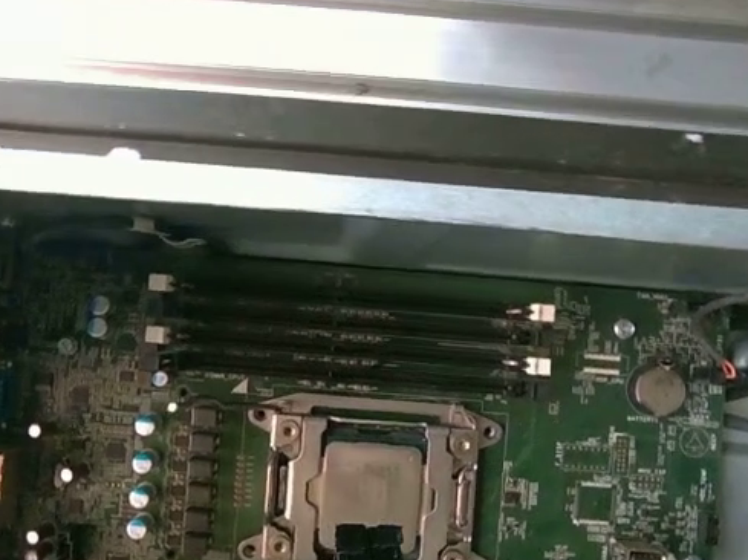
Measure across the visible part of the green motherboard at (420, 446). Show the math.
Real size ~ 28.2 cm
Opposite edges: (28, 461), (719, 436)
Size in pixels = sqrt((719 - 28)**2 + (461 - 436)**2) = 691 px
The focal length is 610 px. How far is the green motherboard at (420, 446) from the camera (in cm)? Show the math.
Distance = focal length * real size / size in pixels = 610 * 28.2 / 691 = 24.9 cm
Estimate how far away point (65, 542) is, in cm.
23.8
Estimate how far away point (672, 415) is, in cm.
24.7
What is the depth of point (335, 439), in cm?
24.2
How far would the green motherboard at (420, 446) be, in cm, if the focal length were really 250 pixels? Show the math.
Distance = focal length * real size / size in pixels = 250 * 28.2 / 691 = 10.2 cm
